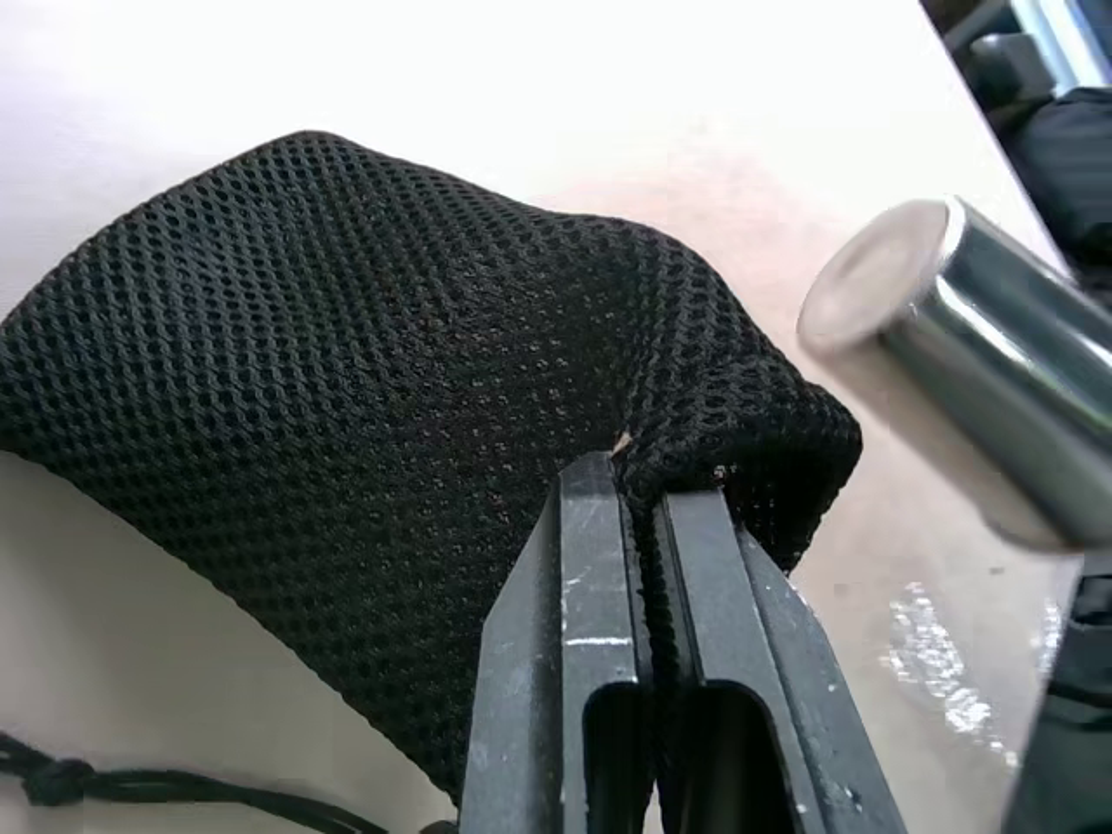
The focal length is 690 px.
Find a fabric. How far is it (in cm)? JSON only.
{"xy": [384, 384], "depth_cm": 11.2}
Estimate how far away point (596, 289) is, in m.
0.107
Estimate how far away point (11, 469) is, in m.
0.129
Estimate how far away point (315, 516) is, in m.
0.104
